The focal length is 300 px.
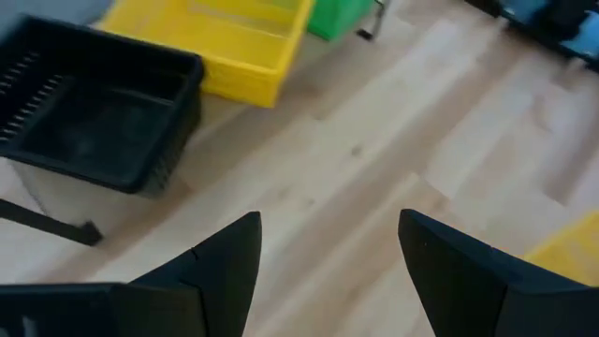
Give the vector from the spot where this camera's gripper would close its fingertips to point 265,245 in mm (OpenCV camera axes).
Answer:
(-44, 49, 168)

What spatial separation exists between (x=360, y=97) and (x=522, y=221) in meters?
0.213

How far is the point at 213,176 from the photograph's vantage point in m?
0.307

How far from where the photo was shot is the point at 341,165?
319 mm

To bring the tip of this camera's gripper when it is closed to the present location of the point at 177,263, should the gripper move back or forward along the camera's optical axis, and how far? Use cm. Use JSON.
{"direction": "back", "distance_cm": 4.3}

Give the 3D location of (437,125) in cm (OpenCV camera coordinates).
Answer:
(15.6, -5.2, 34.8)

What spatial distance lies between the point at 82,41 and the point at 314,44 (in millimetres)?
216

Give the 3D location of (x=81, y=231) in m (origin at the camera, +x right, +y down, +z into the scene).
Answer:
(-0.186, 0.051, 0.253)

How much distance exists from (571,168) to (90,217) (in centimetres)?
49.9

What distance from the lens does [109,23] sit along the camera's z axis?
0.249 m

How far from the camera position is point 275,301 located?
0.839ft

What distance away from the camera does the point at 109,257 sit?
0.267 metres

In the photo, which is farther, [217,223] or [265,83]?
[217,223]

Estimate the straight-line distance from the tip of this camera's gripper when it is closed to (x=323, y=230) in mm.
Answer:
181

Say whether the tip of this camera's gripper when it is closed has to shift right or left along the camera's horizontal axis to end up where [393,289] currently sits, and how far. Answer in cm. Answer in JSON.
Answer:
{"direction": "right", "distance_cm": 6.9}

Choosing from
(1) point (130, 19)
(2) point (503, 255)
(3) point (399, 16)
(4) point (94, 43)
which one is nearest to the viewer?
(2) point (503, 255)

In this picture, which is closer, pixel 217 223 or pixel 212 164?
pixel 217 223

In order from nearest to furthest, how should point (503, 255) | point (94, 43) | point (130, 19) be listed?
point (503, 255), point (94, 43), point (130, 19)

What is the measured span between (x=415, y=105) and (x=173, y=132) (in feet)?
0.889

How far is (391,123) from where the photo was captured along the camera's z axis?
0.348m

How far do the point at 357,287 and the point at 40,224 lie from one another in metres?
0.253

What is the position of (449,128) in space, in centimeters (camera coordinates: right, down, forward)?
(16.9, -4.9, 34.7)

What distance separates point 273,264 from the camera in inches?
10.63

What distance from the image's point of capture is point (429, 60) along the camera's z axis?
1.305 feet

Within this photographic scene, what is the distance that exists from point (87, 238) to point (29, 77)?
14.2 centimetres

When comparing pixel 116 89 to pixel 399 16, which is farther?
pixel 399 16

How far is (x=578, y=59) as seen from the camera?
0.390m
